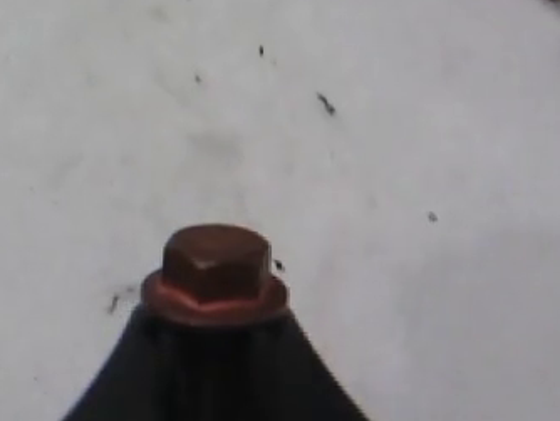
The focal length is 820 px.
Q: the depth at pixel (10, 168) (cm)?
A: Approximately 32.1 cm.
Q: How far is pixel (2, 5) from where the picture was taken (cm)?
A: Approximately 33.8 cm.
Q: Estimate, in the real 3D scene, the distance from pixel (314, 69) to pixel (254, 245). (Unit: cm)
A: Approximately 24.6 cm.
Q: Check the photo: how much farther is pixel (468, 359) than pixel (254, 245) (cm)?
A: Approximately 21.3 cm.
